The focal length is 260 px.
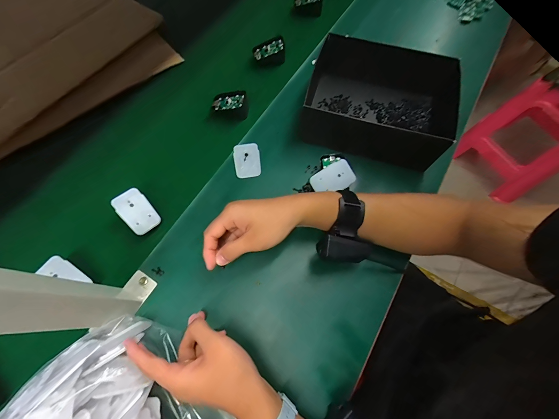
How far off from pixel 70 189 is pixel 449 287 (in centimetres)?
136.0

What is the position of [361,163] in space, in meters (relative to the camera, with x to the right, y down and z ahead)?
(0.152, -0.086, 0.482)

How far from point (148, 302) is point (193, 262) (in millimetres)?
81

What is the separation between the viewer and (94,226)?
0.652m

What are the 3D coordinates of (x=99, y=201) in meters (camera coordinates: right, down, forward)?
(-0.453, -0.021, 0.655)

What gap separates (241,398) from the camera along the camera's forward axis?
27.4cm

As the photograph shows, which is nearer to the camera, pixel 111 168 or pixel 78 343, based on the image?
pixel 78 343

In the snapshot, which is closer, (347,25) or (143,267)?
(143,267)

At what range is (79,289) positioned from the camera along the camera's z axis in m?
0.279

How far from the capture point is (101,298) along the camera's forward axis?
0.296 metres

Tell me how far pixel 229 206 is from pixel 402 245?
0.253m

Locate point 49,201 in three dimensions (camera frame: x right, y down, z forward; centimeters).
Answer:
(-53.5, -1.8, 60.4)

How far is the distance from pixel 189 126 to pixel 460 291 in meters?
1.195

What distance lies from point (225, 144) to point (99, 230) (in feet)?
1.266

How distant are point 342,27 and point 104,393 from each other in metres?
1.278

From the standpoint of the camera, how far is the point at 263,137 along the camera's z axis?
0.473m

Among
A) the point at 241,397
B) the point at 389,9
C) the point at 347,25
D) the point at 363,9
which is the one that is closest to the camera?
the point at 241,397

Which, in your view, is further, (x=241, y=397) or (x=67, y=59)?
(x=67, y=59)

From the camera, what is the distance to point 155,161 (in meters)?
0.672

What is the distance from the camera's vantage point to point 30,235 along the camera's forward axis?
58.2 centimetres

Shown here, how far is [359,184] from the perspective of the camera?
526 millimetres

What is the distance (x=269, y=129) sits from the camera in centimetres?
48.2

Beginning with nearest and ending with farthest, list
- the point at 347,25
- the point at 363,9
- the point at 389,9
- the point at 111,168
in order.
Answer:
the point at 111,168, the point at 389,9, the point at 363,9, the point at 347,25
